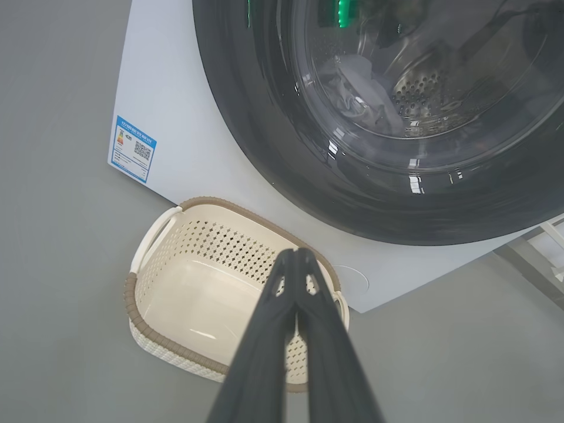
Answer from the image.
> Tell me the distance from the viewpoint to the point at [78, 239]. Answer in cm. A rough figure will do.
The point at [78, 239] sits about 43 cm away.
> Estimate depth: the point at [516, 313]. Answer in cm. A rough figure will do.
Depth: 95 cm.
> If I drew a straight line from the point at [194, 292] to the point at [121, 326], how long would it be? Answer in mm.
Roughly 114 mm.
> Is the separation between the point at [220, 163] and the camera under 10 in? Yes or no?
no
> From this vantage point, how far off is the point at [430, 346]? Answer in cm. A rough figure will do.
It's 65 cm away.
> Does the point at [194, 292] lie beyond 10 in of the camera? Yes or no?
yes
